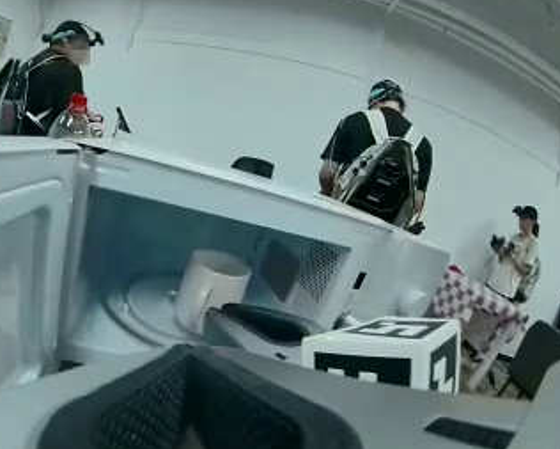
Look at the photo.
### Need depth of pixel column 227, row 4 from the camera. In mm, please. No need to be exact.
2284 mm

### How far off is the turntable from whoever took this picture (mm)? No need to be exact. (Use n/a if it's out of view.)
314 mm

